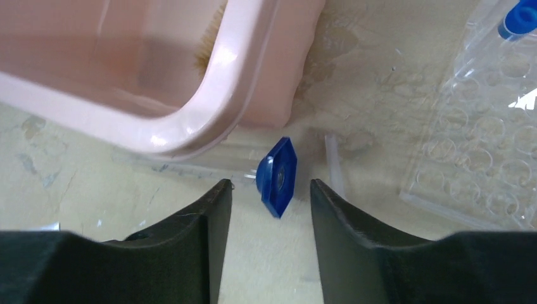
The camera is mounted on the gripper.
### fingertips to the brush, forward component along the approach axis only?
5.8 inches

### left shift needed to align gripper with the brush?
Yes

